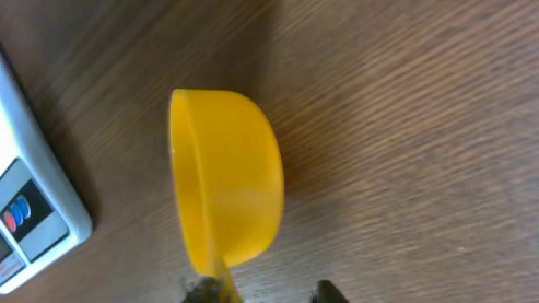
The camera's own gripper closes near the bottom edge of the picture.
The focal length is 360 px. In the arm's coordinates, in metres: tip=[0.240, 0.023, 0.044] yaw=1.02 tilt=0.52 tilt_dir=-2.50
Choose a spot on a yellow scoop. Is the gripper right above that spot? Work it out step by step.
Yellow scoop: pixel (225, 155)
Where the gripper would land: (335, 225)
Error right in the picture ≈ -0.025 m
Error up in the picture ≈ 0.033 m
Picture right, in the arm's axes = (cos(yaw), sin(yaw)) = (cos(1.02), sin(1.02)) = (0.523, 0.852)
Picture up, in the arm's axes = (-sin(yaw), cos(yaw)) = (-0.852, 0.523)
Move = error right * picture right + error up * picture up = -0.025 * (0.523, 0.852) + 0.033 * (-0.852, 0.523) = (-0.041, -0.004) m
New position = tip + move = (0.240, 0.023) + (-0.041, -0.004) = (0.199, 0.019) m
Length of the move = sqrt((-0.041)^2 + (-0.004)^2) = 0.041 m
Lined up (within 0.02 m)? 0.041 >= 0.02, so no
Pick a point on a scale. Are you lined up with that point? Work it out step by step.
Scale: pixel (14, 213)
Where the gripper would land: (335, 225)
Error right in the picture ≈ -0.214 m
Error up in the picture ≈ -0.032 m, after correcting for the viewing angle (in raw pixels, the point is above the landing spot)
Picture right, in the arm's axes = (cos(yaw), sin(yaw)) = (cos(1.02), sin(1.02)) = (0.523, 0.852)
Picture up, in the arm's axes = (-sin(yaw), cos(yaw)) = (-0.852, 0.523)
Move = error right * picture right + error up * picture up = -0.214 * (0.523, 0.852) + (-0.032) * (-0.852, 0.523) = (-0.085, -0.199) m
New position = tip + move = (0.240, 0.023) + (-0.085, -0.199) = (0.155, -0.176) m
Length of the move = sqrt((-0.085)^2 + (-0.199)^2) = 0.216 m
Lined up (within 0.02 m)? 0.216 >= 0.02, so no
